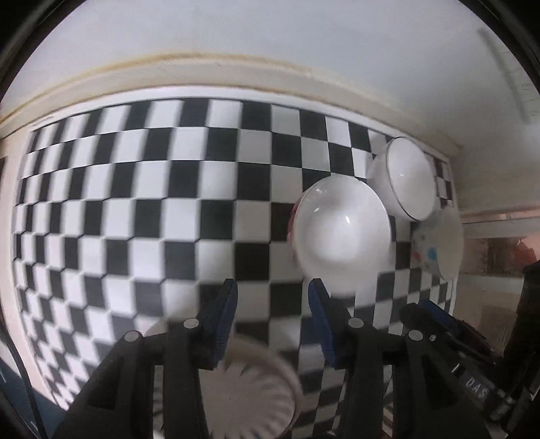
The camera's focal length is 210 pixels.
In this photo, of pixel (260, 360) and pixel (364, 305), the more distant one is pixel (364, 305).
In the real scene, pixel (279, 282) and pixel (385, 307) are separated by 16.6 centimetres, point to point.
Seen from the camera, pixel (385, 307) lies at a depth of 24.6 centimetres.
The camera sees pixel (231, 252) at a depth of 20.1 centimetres.
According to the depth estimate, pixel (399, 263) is 25.5 centimetres from the camera.
